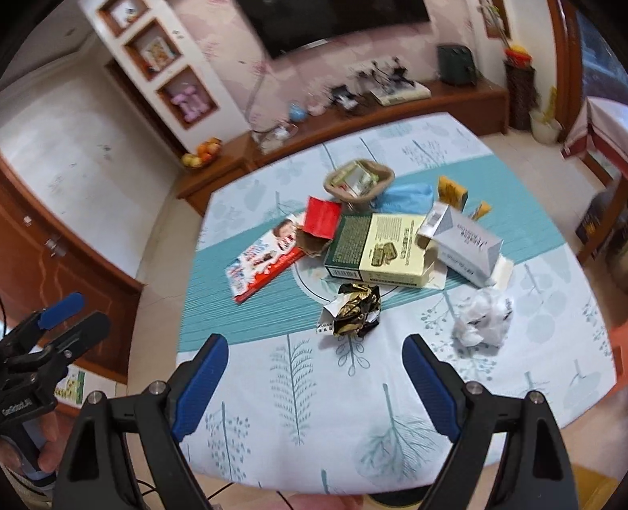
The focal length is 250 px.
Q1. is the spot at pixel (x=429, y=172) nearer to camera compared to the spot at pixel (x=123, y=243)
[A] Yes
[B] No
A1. A

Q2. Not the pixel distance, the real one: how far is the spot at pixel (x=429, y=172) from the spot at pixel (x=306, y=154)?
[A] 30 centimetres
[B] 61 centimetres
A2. A

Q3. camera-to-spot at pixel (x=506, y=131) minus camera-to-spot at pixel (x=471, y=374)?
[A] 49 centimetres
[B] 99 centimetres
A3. B

